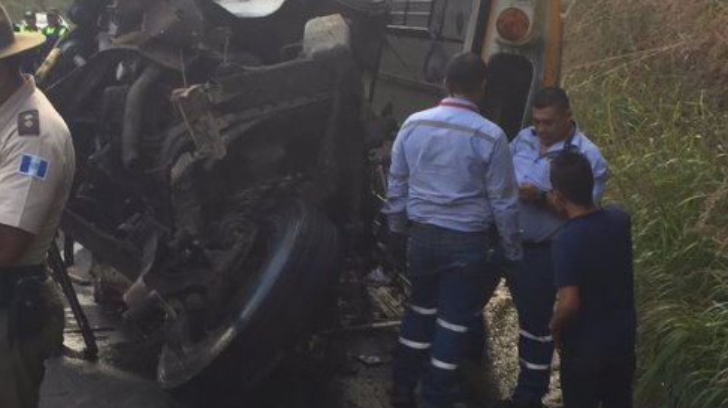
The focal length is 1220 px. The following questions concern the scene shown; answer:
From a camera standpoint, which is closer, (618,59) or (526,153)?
(526,153)

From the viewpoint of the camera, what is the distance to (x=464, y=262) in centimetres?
548

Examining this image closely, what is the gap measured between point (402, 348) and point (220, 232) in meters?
1.02

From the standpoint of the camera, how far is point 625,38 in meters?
8.65

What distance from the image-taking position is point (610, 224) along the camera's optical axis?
15.4 feet

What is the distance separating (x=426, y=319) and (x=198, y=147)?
52.4 inches

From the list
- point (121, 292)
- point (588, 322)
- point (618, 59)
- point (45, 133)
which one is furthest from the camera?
point (618, 59)

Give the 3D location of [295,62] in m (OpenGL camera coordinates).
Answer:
(-0.31, 0.64, -5.49)

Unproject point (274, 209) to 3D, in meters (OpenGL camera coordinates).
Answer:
(-0.39, -0.03, -5.31)

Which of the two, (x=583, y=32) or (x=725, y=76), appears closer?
(x=725, y=76)

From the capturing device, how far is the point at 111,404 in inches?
213

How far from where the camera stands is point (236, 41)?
6.19 metres

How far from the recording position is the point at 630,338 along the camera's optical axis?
4702 mm

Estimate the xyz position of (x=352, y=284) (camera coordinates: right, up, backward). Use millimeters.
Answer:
(-69, -433, -6675)

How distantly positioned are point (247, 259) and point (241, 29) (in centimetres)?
151

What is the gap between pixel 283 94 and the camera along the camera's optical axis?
5.44m

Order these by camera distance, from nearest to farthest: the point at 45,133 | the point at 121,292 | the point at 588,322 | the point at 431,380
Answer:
the point at 45,133 → the point at 588,322 → the point at 431,380 → the point at 121,292

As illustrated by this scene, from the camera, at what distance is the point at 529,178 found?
5933mm

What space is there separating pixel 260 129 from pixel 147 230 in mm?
706

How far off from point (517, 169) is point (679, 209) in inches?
34.8

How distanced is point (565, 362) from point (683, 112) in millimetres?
2887

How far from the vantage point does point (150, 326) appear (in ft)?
17.6

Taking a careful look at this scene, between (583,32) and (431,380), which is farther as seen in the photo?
(583,32)
